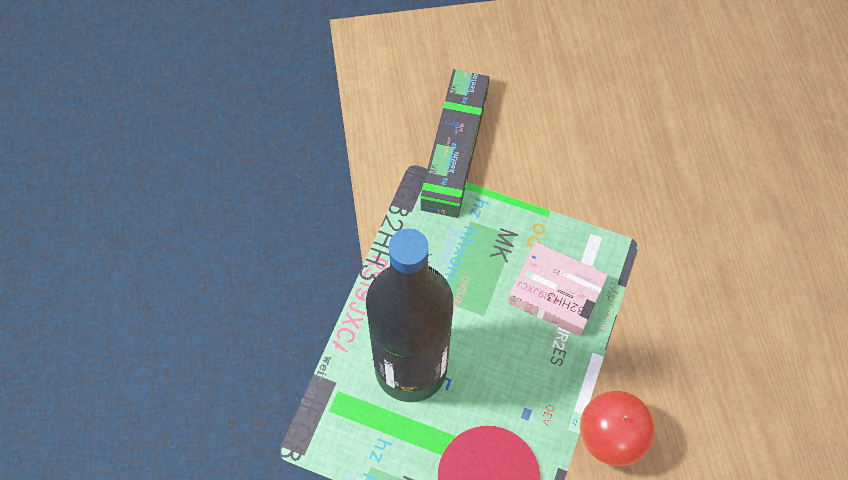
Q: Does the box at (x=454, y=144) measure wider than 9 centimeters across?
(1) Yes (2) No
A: 2
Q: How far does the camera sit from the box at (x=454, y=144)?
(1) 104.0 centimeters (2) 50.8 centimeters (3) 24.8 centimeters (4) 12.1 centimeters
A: 1
